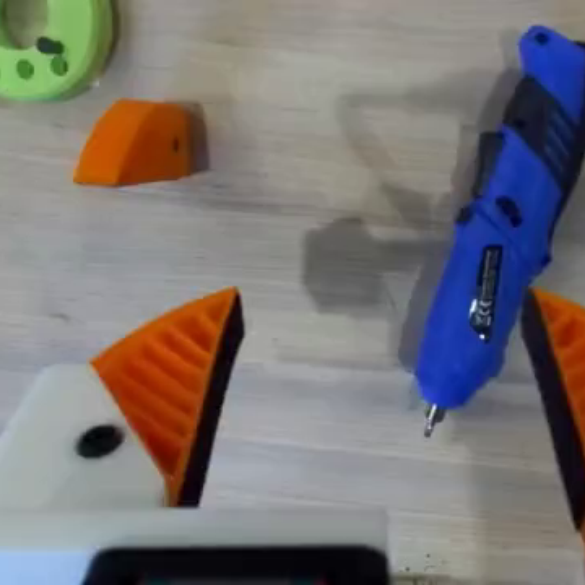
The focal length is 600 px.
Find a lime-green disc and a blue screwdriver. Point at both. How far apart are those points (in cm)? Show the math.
Lime-green disc: pixel (23, 38), depth ≈ 32.7 cm
Blue screwdriver: pixel (502, 277), depth ≈ 30.5 cm
Difference across the image ≈ 29.1 cm
Depth difference = 32.7 - 30.5 = 2.2 cm
Total distance = √(difference across the image² + depth difference²) = √(29.1² + 2.2²) = 29.2 cm
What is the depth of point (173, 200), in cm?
34.6
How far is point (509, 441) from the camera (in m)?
0.371
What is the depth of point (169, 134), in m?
0.304
